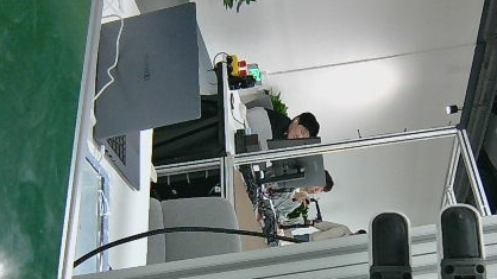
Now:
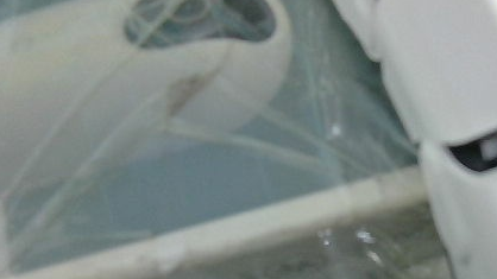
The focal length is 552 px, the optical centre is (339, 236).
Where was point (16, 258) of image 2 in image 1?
out of view
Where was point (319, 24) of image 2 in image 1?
out of view
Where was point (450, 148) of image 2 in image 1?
moved
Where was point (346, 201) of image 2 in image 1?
out of view
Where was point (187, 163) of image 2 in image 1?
out of view
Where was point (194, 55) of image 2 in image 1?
out of view
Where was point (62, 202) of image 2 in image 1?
out of view
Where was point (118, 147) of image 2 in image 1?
out of view
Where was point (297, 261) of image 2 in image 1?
out of view
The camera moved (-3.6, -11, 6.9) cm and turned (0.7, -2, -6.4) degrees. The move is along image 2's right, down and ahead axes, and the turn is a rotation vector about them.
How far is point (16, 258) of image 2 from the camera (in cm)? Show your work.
Match in image 1: out of view, so can't triangulate
Estimated depth ≈ 10.7 cm
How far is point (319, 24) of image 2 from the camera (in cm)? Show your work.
Match in image 1: out of view, so can't triangulate
Estimated depth ≈ 10.5 cm
